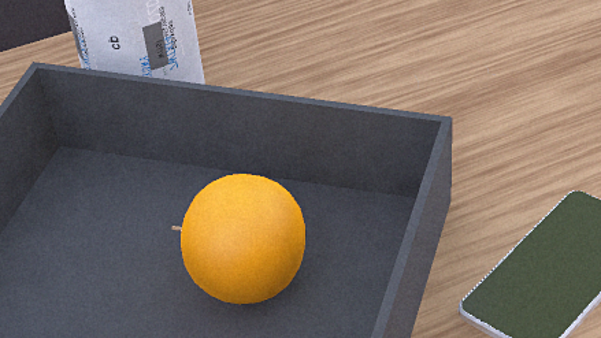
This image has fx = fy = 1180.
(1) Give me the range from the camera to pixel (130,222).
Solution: About 0.823 meters
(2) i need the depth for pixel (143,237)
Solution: About 0.811 meters
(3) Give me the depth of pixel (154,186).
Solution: About 0.849 meters
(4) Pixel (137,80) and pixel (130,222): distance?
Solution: About 0.098 meters
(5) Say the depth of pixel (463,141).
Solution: About 0.865 meters
